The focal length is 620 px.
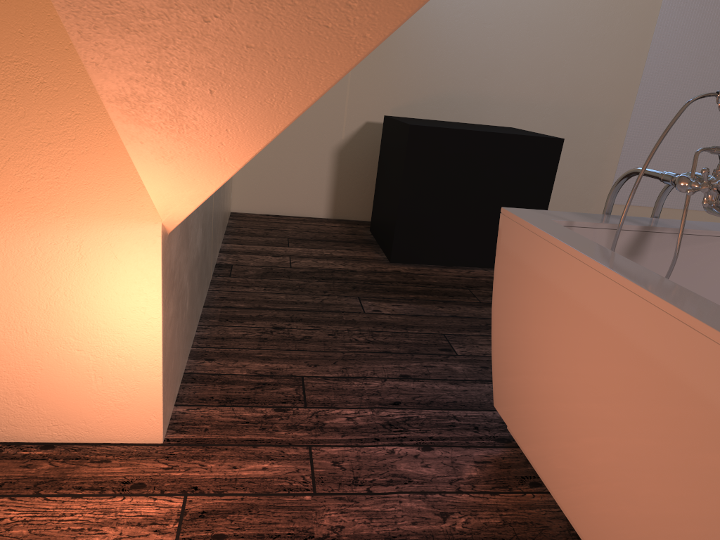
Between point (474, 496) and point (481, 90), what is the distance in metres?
3.44

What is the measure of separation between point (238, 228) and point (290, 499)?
2.72 metres

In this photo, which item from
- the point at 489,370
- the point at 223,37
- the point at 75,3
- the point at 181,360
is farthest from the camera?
the point at 489,370

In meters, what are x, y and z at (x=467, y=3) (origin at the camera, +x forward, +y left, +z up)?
(4.17, -0.72, 1.95)

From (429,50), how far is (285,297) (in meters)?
2.33

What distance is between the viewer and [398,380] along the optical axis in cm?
214

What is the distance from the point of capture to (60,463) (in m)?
1.54

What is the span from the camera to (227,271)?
3.11 metres

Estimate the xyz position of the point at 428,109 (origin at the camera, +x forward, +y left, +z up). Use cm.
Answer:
(437, -48, 130)

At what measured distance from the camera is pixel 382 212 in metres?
3.86

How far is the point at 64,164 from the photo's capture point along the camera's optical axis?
1.35 m

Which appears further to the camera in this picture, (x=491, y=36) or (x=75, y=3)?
(x=491, y=36)

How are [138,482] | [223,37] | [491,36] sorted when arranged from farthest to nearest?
[491,36] → [138,482] → [223,37]

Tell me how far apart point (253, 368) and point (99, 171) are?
0.94m

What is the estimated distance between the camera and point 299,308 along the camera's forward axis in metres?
2.72

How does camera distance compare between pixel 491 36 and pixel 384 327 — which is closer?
pixel 384 327

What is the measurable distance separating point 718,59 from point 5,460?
5022 mm

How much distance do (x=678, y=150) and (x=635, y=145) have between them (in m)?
0.36

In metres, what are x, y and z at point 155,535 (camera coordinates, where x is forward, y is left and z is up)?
(1.34, 0.44, -0.52)

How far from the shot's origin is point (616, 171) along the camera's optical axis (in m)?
4.70

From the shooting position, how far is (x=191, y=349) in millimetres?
2219

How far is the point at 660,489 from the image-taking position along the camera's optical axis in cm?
104

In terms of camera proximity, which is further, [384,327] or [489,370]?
[384,327]
